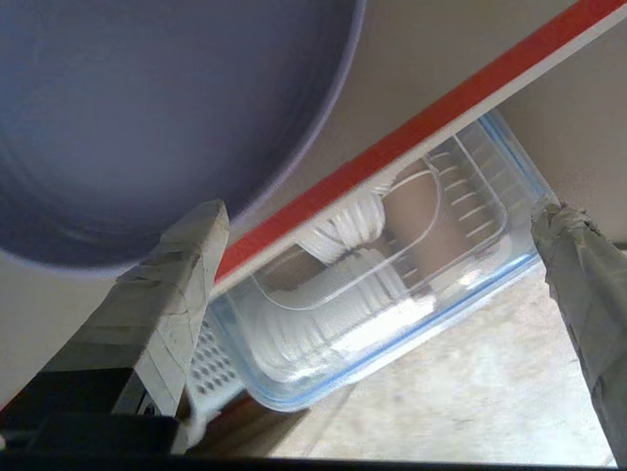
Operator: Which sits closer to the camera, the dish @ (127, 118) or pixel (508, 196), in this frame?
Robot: dish @ (127, 118)
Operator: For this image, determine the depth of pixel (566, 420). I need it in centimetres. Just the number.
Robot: 55.6
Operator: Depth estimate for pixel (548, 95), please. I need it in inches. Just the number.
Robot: 10.7
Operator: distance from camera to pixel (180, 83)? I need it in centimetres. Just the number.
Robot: 18.6
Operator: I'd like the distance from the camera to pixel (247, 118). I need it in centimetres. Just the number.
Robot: 17.5
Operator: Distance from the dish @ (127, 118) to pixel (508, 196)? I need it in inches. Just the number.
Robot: 10.7
